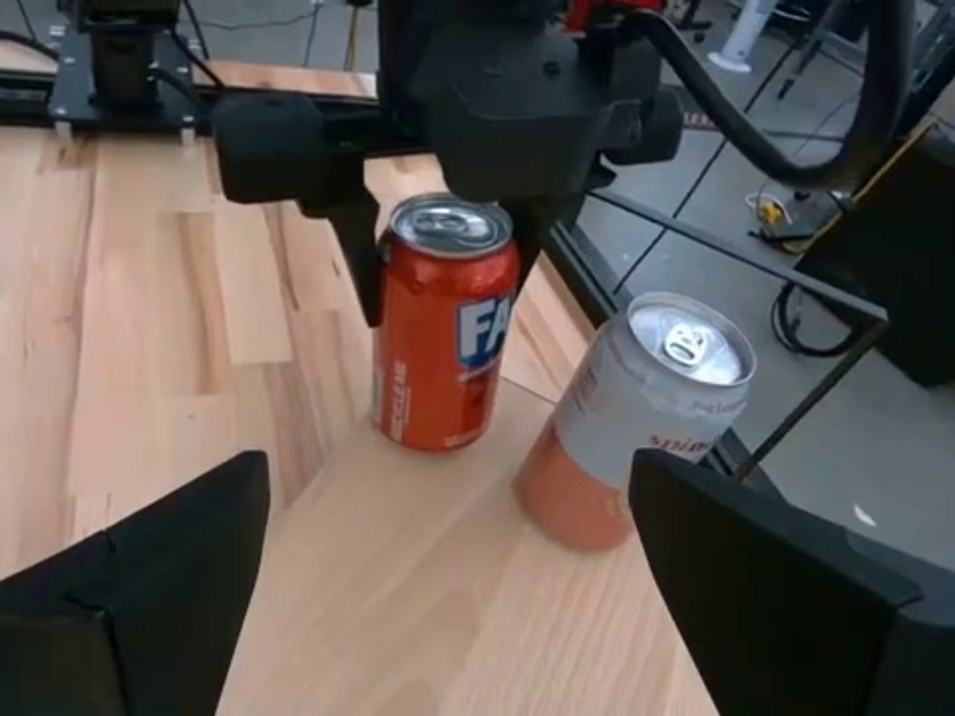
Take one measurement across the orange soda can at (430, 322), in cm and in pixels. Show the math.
True size ~ 6.0 cm
Opposite edges: (380, 319), (509, 327)
Size in pixels = sqrt((509 - 380)**2 + (327 - 319)**2) = 129 px
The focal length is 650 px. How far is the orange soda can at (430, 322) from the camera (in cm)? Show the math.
Distance from the camera = focal length * true size / size in pixels = 650 * 6.0 / 129 = 30.2 cm
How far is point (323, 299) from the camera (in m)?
0.496
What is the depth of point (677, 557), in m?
0.092
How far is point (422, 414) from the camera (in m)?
0.332
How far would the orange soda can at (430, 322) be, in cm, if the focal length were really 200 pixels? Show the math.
Distance from the camera = focal length * true size / size in pixels = 200 * 6.0 / 129 = 9.3 cm
